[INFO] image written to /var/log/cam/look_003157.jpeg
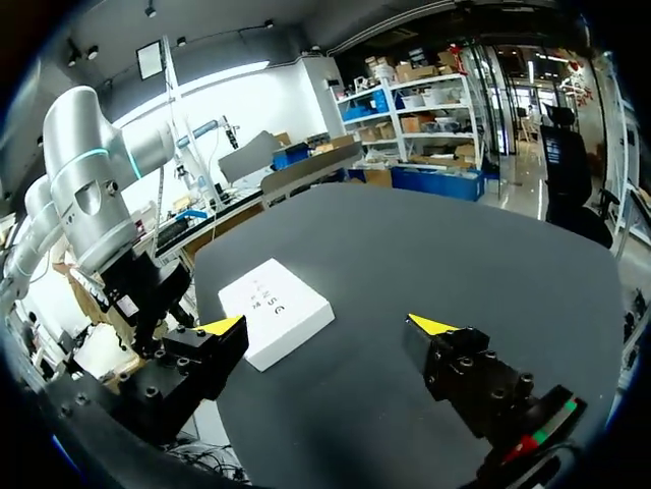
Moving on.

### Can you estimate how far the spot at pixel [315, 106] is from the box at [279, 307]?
Somewhere around 12.9 ft.

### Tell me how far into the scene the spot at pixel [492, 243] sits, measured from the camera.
Maybe 1.1 ft.

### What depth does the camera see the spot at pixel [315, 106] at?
10.7 ft.

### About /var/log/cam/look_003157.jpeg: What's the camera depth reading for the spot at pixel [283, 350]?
I'd estimate 0.8 ft.

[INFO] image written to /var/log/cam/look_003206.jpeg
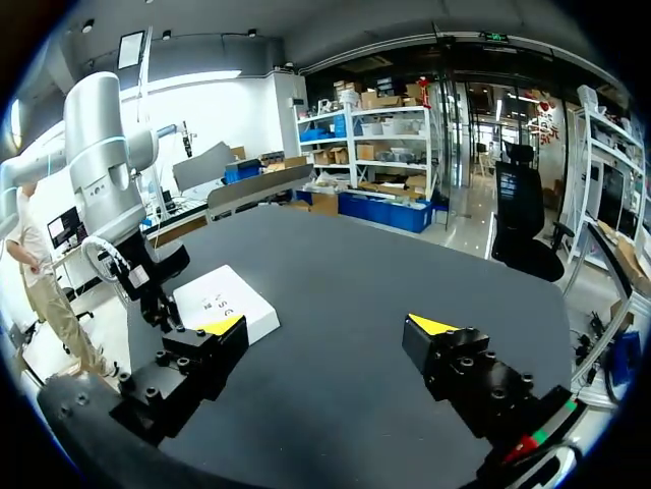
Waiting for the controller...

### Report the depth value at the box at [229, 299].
Roughly 1.1 ft.

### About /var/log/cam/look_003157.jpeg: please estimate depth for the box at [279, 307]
Looks like 1.0 ft.

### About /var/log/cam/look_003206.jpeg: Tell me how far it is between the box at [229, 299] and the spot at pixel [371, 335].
Best guess: 0.8 ft.

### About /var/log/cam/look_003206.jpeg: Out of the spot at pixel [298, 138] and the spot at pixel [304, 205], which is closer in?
The spot at pixel [304, 205].

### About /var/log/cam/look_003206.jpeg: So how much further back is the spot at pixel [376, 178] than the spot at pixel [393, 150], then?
That's about 2.5 ft.

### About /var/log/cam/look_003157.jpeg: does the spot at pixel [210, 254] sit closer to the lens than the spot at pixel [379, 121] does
yep

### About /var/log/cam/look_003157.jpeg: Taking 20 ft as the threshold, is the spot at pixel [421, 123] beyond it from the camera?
nope

